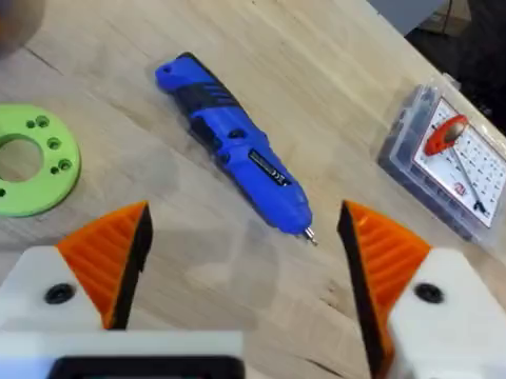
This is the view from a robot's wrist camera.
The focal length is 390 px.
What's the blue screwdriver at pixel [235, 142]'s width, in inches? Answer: Approximately 2.1 inches.
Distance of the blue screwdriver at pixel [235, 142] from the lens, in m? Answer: Approximately 0.352 meters.
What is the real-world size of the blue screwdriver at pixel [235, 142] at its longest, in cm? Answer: Approximately 22.1 centimeters.
